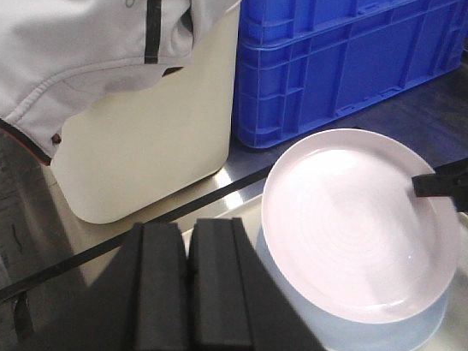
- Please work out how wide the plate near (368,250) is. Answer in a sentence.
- The breadth of the plate near (368,250) is about 168 millimetres.
